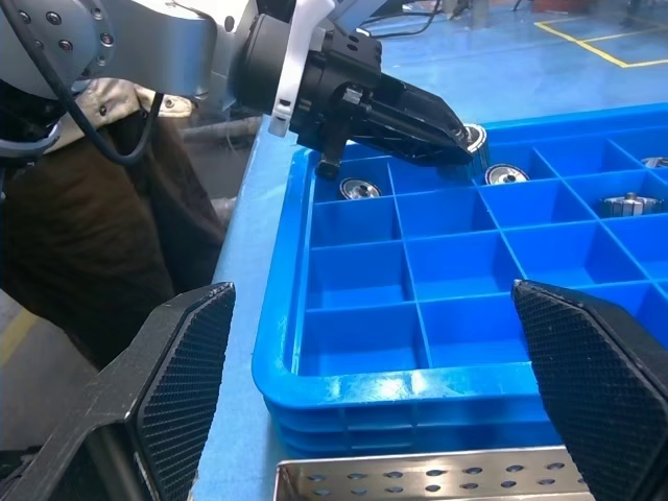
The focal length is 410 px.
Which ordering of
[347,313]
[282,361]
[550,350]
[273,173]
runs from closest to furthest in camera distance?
[550,350] → [282,361] → [347,313] → [273,173]

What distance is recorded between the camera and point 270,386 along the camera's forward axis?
14.3 centimetres

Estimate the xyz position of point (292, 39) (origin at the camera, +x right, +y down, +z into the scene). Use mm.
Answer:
(-16, -99, 192)

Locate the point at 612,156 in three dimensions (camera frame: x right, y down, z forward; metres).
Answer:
(0.198, -0.065, 0.281)

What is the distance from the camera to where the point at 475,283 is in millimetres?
243

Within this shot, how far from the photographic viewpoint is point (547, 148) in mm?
294

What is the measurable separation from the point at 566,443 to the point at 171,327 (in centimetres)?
8.1

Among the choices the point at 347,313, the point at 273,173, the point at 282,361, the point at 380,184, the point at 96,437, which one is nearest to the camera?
the point at 96,437

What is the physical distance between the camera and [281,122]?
209 mm

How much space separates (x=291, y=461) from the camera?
0.14 metres

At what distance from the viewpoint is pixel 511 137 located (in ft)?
0.96

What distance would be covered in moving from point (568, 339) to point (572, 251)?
0.18 metres

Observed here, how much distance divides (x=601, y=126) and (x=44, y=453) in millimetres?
347

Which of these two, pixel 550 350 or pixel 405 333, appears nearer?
pixel 550 350

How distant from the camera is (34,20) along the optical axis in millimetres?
178

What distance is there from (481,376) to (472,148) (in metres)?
0.16

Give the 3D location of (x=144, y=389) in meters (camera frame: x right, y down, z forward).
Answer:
(-0.028, 0.022, 0.063)

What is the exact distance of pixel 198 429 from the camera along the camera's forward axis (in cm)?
7.7

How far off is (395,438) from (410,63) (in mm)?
663

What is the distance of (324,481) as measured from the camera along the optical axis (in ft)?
0.48

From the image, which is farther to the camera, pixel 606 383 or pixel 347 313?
pixel 347 313

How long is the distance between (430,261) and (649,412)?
181mm

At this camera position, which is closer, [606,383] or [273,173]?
[606,383]
